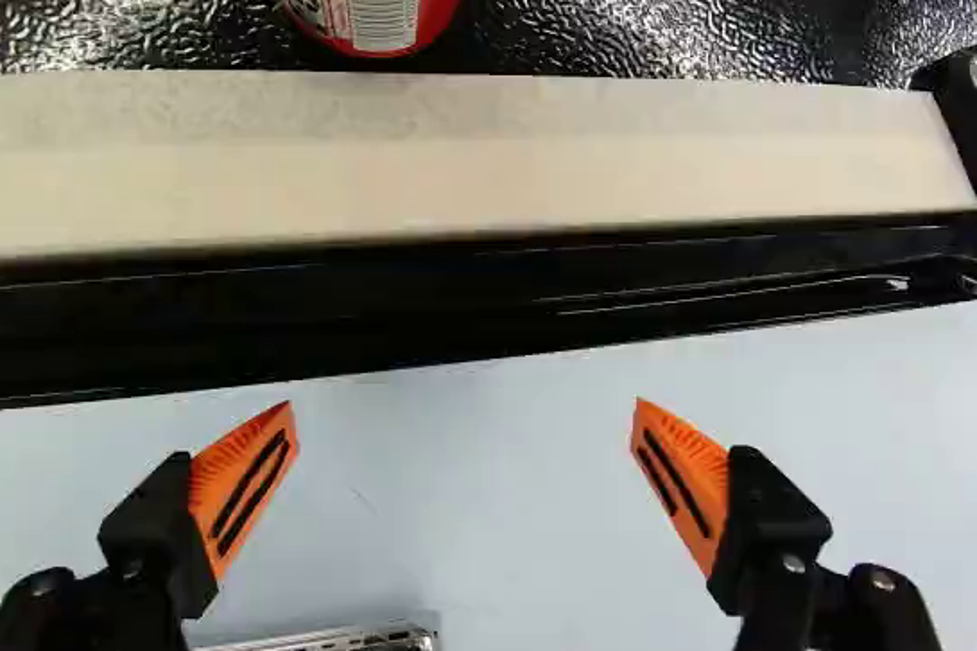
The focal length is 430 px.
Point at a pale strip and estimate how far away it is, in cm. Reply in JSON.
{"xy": [81, 162], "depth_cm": 11.1}
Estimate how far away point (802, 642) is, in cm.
8.5
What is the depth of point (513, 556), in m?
0.944
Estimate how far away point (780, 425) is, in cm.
108.2
